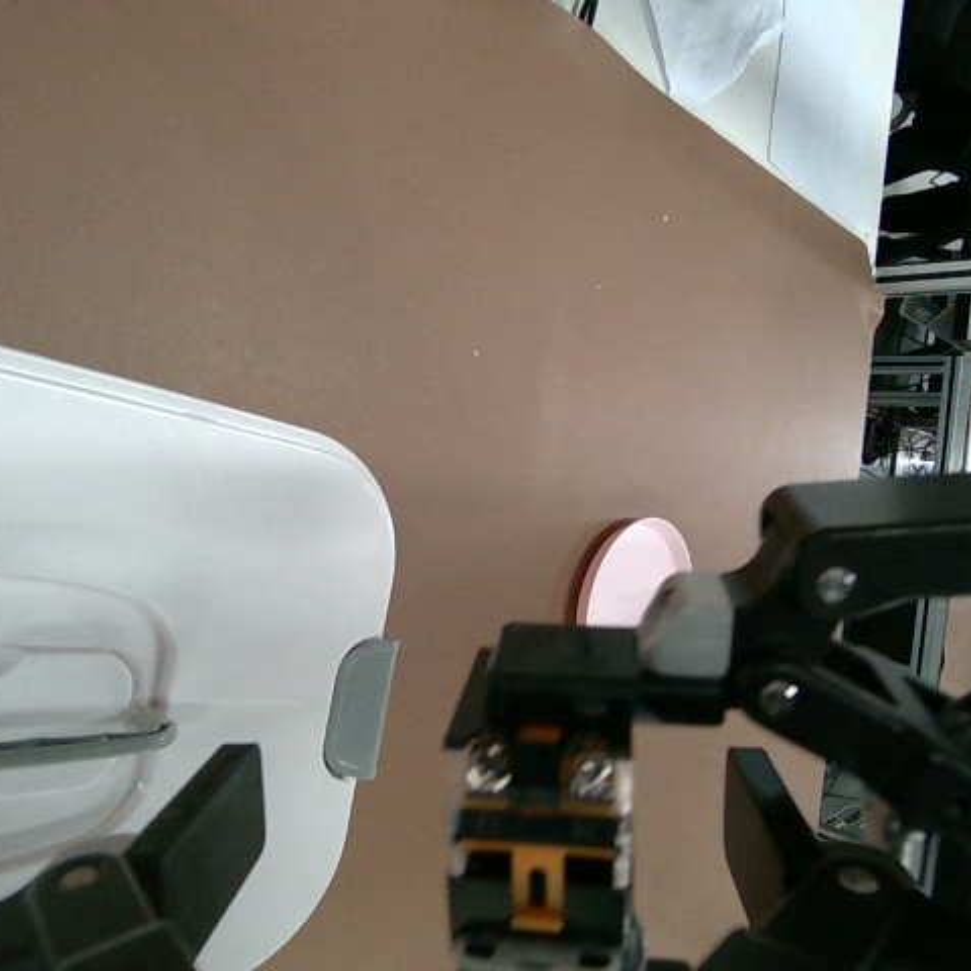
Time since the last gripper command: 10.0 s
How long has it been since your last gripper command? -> It has been 10.0 s since my last gripper command.
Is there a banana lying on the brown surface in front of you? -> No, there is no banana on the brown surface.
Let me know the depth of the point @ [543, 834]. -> In this image, the depth of the point @ [543, 834] is roughly 14.4 cm.
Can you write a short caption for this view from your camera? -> A robot gripper hovers over a brown tabletop with a white plastic lid and a small pink dish.
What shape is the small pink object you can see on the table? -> The small pink object is round.
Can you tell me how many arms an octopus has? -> An octopus has eight arms.
